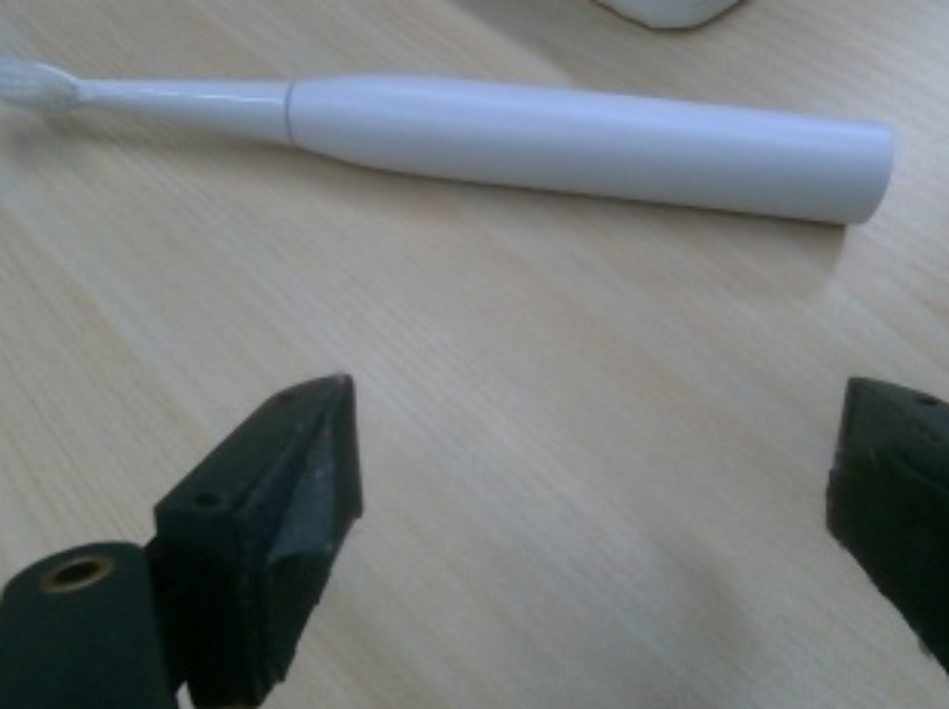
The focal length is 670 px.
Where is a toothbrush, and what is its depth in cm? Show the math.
Location: (689, 154)
Opposite edges: (423, 173), (433, 78)
Apparent span = sqrt((433 - 423)^2 + (173 - 78)^2) = 96 px
Physical span: about 2.3 cm
Depth = focal length * physical span / apparent span = 670 * 2.3 / 96 = 16.1 cm
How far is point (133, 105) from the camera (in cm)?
17.5
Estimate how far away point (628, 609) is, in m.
0.129
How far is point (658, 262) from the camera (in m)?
0.171
